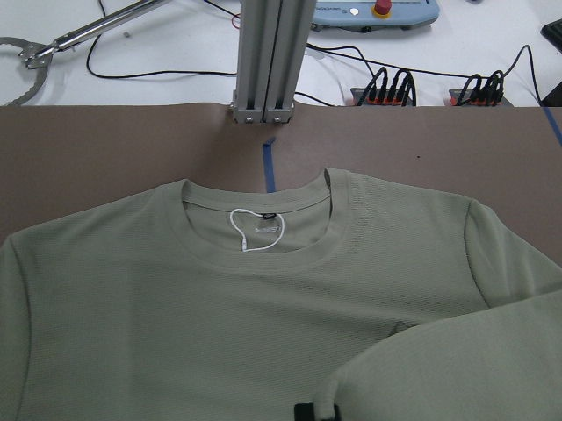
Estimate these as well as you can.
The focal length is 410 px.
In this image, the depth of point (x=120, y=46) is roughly 25.3 in.
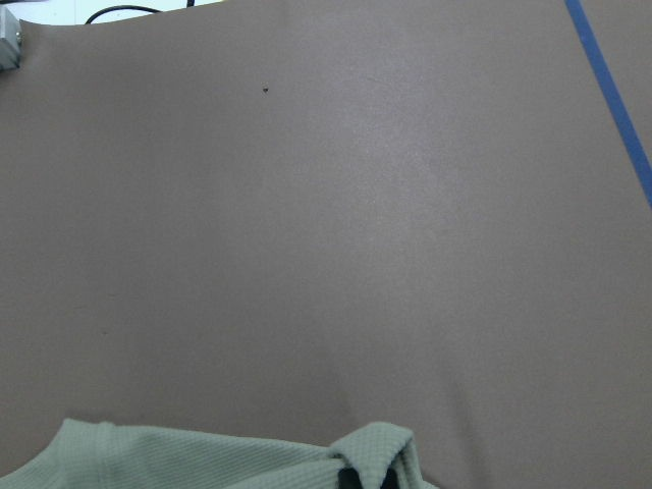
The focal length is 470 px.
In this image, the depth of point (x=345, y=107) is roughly 11.9 in.
